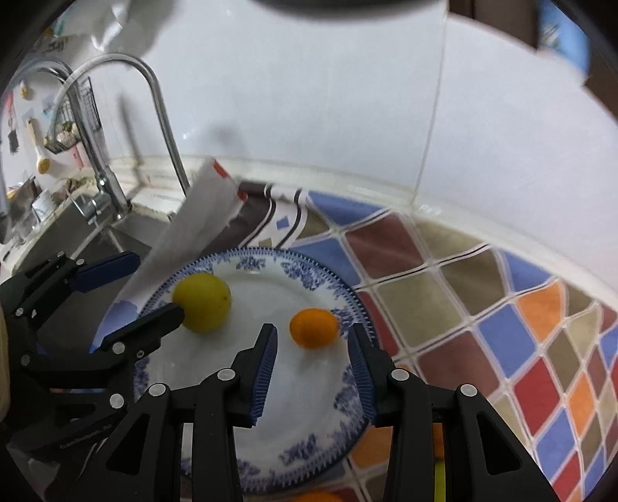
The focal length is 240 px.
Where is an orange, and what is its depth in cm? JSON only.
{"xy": [314, 328], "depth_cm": 16.2}
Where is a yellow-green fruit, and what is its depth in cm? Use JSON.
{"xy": [203, 296], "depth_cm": 16.2}
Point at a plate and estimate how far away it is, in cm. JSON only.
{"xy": [309, 444], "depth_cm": 12.5}
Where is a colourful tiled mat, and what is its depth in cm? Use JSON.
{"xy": [502, 309], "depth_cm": 19.2}
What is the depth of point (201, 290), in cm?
16.3
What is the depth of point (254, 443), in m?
0.127
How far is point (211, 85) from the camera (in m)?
0.205
